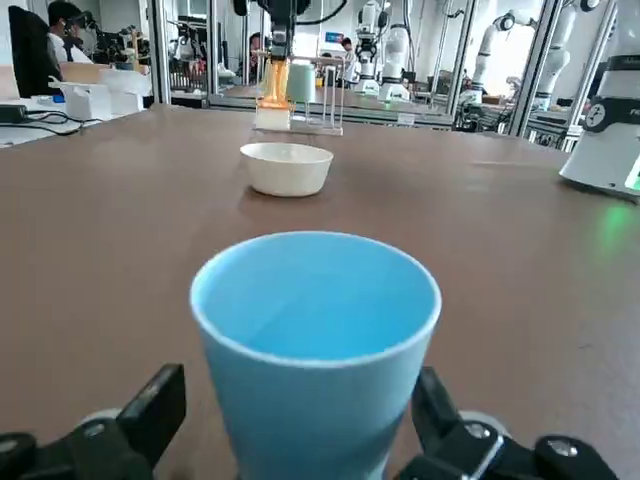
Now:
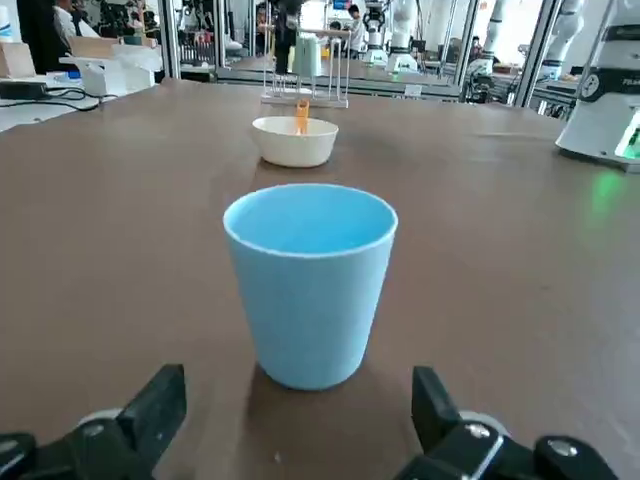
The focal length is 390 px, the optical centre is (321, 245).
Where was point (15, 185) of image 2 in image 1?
out of view
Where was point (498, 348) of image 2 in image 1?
hidden
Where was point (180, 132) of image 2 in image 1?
[164, 159]
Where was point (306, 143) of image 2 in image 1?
[299, 171]
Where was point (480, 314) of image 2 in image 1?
[518, 389]
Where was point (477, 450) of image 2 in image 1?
on the gripper
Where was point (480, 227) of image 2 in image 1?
[498, 269]
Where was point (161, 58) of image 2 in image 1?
[151, 84]
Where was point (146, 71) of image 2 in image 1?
[134, 96]
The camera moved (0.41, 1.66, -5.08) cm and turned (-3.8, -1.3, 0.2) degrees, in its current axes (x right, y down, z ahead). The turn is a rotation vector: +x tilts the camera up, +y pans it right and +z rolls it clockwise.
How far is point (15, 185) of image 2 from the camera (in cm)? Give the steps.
Match in image 1: out of view, so can't triangulate
Estimated depth: about 40.1 cm
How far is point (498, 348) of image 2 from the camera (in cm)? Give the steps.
Match in image 1: hidden, so can't triangulate
Estimated depth: about 23.0 cm
